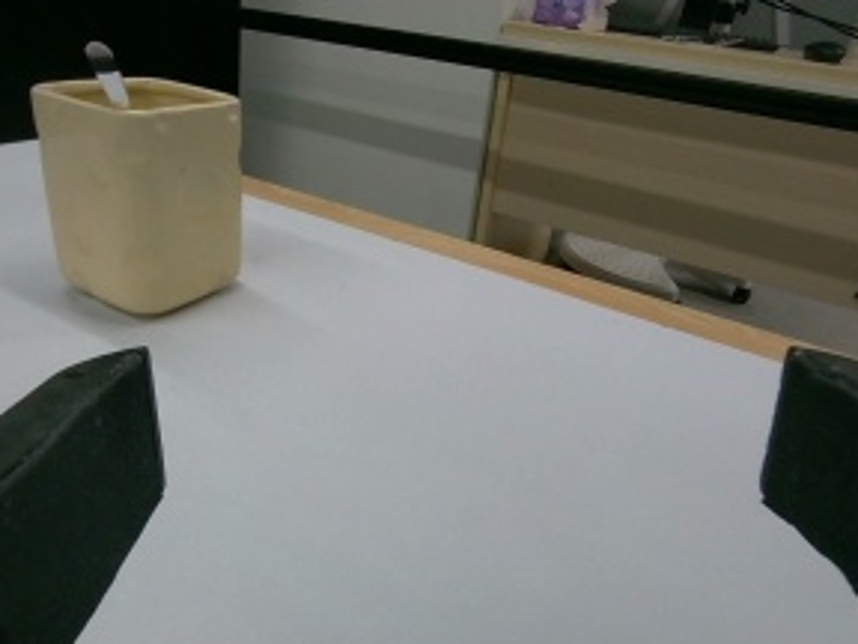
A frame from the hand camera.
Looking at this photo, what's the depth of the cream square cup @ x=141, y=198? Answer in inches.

I'd estimate 12.1 inches.

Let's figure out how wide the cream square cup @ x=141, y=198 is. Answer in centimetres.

9.5 centimetres wide.

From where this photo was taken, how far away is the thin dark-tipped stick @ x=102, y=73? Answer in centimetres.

27.6 centimetres from the camera.

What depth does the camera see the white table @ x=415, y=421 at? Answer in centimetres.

Around 28.9 centimetres.

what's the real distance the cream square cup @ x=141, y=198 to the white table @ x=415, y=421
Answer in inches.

About 6.6 inches apart.

